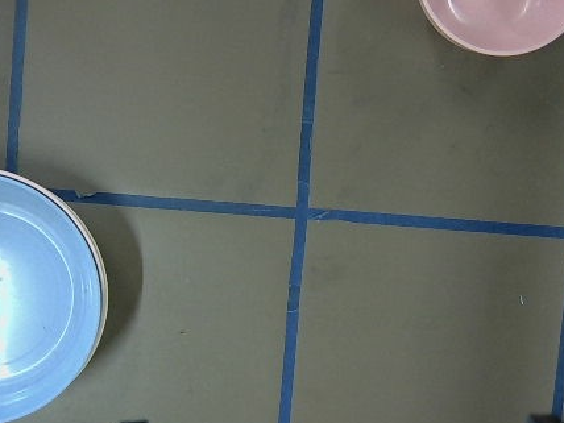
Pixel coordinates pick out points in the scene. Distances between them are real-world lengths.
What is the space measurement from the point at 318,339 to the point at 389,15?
0.28m

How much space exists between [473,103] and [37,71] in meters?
0.37

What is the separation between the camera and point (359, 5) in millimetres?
512

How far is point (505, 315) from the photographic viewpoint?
52.9cm

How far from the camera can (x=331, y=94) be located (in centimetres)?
51.7

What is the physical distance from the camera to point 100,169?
520 millimetres

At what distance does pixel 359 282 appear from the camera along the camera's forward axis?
1.725 ft

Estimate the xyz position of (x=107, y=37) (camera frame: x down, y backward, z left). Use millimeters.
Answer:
(-145, -513, 146)

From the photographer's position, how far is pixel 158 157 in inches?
20.45

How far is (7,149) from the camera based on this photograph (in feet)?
1.70

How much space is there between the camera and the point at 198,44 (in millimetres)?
514

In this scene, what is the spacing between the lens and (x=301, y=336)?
528 mm

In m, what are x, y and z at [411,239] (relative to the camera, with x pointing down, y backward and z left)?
(0.024, -0.524, -0.111)

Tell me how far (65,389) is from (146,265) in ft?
0.43

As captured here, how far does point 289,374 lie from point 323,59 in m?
0.27

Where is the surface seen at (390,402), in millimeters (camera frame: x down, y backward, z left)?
(166, -531, -94)

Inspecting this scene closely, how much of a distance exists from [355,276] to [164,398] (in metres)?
0.20

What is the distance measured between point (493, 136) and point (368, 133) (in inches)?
4.20
